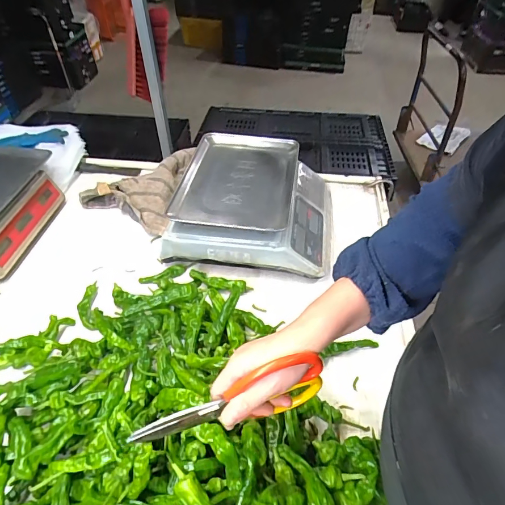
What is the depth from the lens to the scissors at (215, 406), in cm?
39.4
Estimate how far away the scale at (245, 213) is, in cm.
85.0
